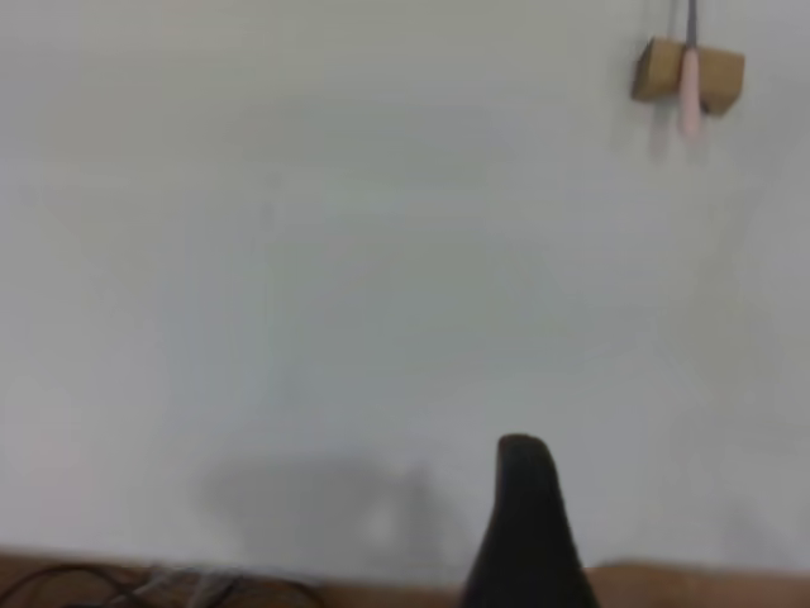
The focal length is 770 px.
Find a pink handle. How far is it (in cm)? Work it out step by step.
Location: (690, 72)
Opposite edges: (690, 48), (690, 137)
Apparent span = 137 - 48 = 89 px
True span ≈ 5.7 cm
Depth = focal length × true span / apparent span = 770 × 5.7 / 89 = 49.3 cm
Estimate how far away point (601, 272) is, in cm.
49.3
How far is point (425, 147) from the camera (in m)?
0.51
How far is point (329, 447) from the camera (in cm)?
46.5
